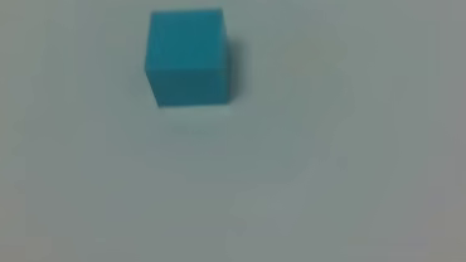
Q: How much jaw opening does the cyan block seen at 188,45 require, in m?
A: Around 0.043 m, I'd say.
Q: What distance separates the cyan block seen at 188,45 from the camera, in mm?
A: 408 mm.
